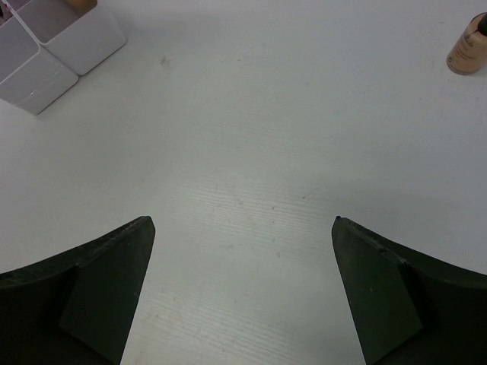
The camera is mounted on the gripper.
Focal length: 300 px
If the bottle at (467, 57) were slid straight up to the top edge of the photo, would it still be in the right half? yes
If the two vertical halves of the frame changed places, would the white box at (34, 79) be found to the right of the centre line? yes
